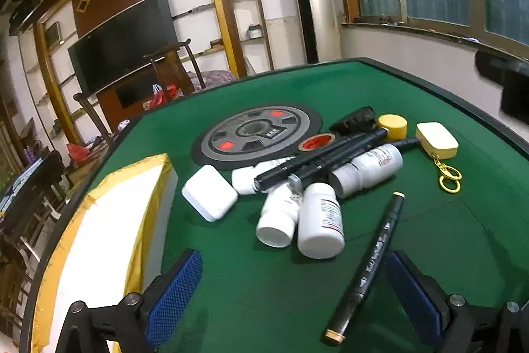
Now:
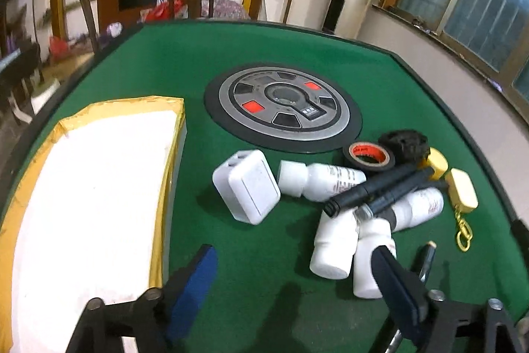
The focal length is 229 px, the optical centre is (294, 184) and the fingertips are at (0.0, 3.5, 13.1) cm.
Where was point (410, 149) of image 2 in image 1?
[352, 121]
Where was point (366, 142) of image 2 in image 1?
[318, 134]
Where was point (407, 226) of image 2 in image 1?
[359, 186]
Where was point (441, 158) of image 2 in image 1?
[398, 118]
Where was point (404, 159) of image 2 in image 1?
[348, 132]
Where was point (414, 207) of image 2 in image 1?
[360, 166]
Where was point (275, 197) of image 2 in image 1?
[233, 197]
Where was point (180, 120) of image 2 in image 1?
[165, 167]
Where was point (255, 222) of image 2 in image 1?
[216, 218]
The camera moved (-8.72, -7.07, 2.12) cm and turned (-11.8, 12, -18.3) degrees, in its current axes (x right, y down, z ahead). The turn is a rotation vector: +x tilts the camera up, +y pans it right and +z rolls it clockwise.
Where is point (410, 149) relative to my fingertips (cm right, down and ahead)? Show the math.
Same point in image 1: (352, 121)
Lens distortion: too large to triangulate
Depth ≈ 23.6 cm
Right of the camera ≈ 13.4 cm
Down from the camera ≈ -4.0 cm
From the fingertips = (right, down, depth) − fingertips = (13.4, -4.0, 23.6) − (0.0, 3.5, 13.1) = (13.4, -7.5, 10.5) cm
Would closing now pinch that exact spot? no
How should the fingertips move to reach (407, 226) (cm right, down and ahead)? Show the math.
Same point in image 1: (359, 186)
Lens distortion: too large to triangulate
Depth ≈ 19.6 cm
Right of the camera ≈ 10.7 cm
Down from the camera ≈ 4.0 cm
From the fingertips = (right, down, depth) − fingertips = (10.7, 4.0, 19.6) − (0.0, 3.5, 13.1) = (10.7, 0.5, 6.5) cm
Would closing now pinch that exact spot? no
